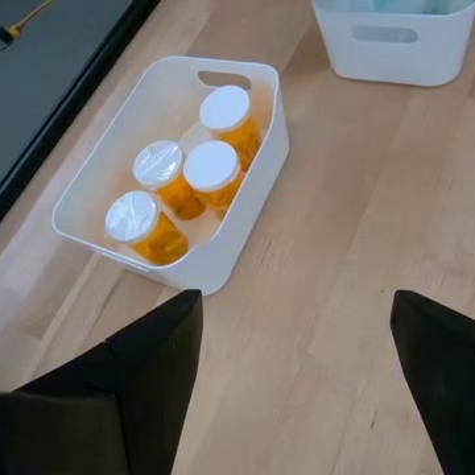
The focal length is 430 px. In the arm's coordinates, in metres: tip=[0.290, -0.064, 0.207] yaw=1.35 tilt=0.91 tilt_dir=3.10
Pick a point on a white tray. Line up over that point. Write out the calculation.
White tray: at (156, 116)
Spot straight below the gripper: (342, 432)
Offset right in the picture ≈ -0.152 m
Offset up in the picture ≈ 0.290 m
Picture right, in the arm's axes = (cos(yaw), sin(yaw)) = (cos(1.35), sin(1.35)) = (0.219, 0.976)
Picture up, in the arm's axes = (-sin(yaw), cos(yaw)) = (-0.976, 0.219)
Move = offset right · picture right + offset up · picture up = -0.152 · (0.219, 0.976) + 0.290 · (-0.976, 0.219) = (-0.316, -0.085) m
Target = tip + move = (0.290, -0.064) + (-0.316, -0.085) = (-0.026, -0.149) m
Distance to move = √((-0.316)² + (-0.085)²) = 0.327 m
Lined up before the move (within 0.02 m)? 0.327 ≥ 0.02, so no
